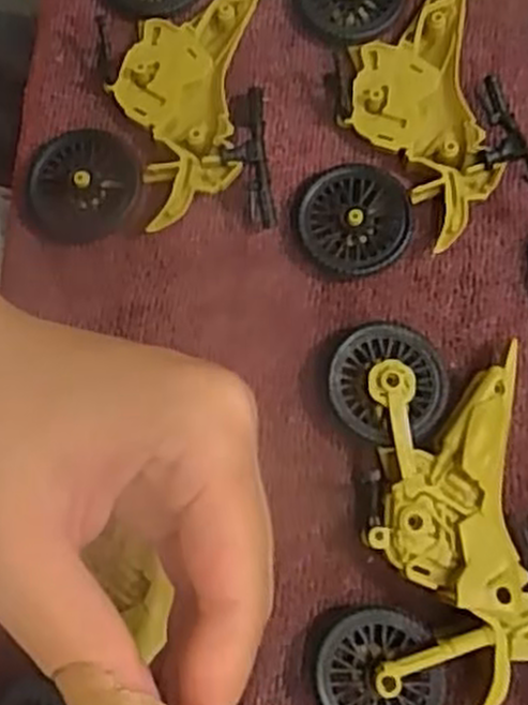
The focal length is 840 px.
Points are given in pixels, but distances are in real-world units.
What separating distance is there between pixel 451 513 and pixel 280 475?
2.05 inches

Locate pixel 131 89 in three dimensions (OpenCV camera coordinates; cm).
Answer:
(-4.5, -8.9, 27.7)

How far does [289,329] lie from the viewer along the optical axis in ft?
0.907

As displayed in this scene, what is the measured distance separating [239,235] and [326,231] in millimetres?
29

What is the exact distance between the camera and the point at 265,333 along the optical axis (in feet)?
0.904

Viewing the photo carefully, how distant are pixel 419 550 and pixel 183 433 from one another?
11.2cm

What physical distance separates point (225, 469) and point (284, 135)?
151 millimetres

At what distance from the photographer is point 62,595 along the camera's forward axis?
16.6 centimetres

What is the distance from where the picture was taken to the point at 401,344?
0.268m

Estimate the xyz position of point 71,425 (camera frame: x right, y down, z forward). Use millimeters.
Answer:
(-39, 15, 171)

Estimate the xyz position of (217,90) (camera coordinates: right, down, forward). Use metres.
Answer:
(-0.015, -0.089, 0.278)

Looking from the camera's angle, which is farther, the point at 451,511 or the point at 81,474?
the point at 451,511

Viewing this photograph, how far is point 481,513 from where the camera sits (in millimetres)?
257

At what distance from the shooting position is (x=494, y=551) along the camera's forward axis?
0.835ft

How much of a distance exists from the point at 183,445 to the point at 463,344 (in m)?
0.138

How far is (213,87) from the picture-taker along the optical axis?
0.279 m

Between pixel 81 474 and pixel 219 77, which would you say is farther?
pixel 219 77

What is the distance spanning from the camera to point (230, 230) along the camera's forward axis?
280mm

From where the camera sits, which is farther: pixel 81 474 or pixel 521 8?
pixel 521 8

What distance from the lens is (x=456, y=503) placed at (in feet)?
0.843

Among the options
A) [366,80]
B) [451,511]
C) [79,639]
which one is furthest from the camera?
[366,80]

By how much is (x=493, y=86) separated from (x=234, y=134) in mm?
85

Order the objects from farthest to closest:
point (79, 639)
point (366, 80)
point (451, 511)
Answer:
point (366, 80) > point (451, 511) > point (79, 639)
